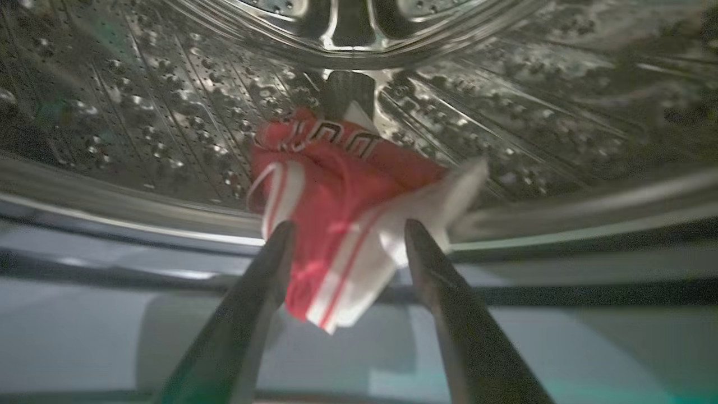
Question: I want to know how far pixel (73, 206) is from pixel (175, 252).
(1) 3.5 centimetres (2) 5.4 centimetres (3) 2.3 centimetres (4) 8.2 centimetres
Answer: 2

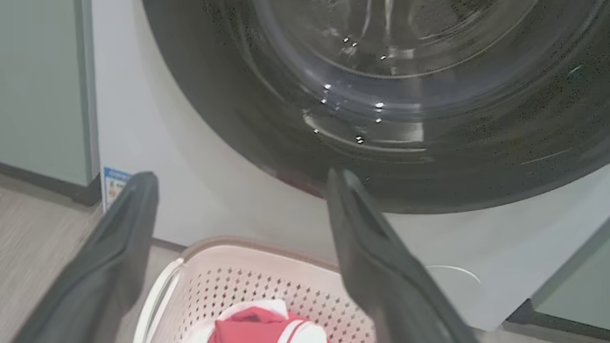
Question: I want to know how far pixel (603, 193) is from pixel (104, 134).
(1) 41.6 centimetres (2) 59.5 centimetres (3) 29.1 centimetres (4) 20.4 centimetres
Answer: 2

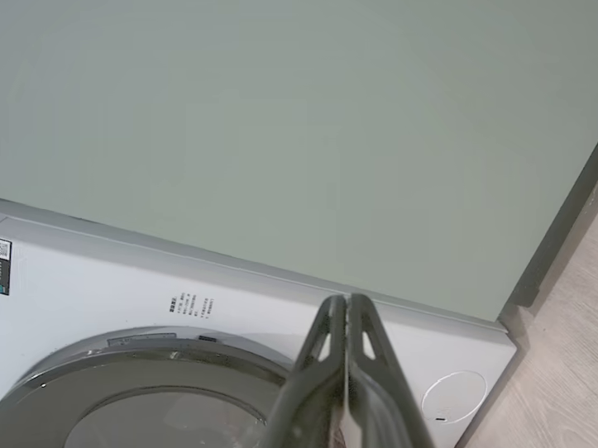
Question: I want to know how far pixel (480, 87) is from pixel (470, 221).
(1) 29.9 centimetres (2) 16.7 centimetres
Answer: 2

